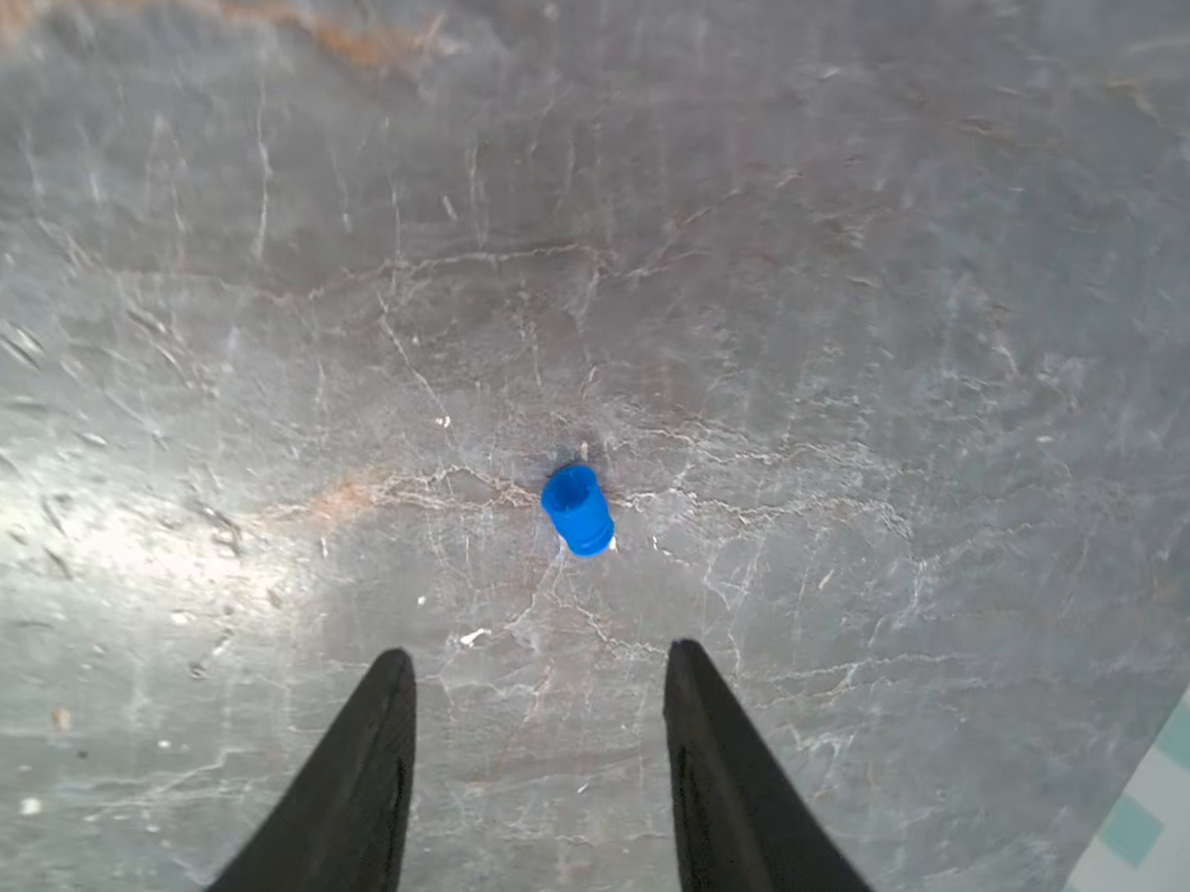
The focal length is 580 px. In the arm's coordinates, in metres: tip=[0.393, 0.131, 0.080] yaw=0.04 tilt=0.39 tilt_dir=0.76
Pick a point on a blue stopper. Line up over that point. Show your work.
Blue stopper: pixel (572, 498)
Spot straight below the gripper: (463, 512)
Error right in the image ≈ 0.027 m
Error up in the image ≈ 0.006 m
Image right, in the arm's axes = (cos(yaw), sin(yaw)) = (cos(0.04), sin(0.04)) = (0.999, 0.040)
Image up, in the arm's axes = (-sin(yaw), cos(yaw)) = (-0.040, 0.999)
Move = error right × image right + error up × image up = 0.027 × (0.999, 0.040) + 0.006 × (-0.040, 0.999) = (0.027, 0.007) m
Target = tip + move = (0.393, 0.131) + (0.027, 0.007) = (0.420, 0.138) m
Distance to move = √(0.027² + 0.007²) = 0.028 m
Already lined up (within 0.02 m)? 0.028 ≥ 0.02, so no
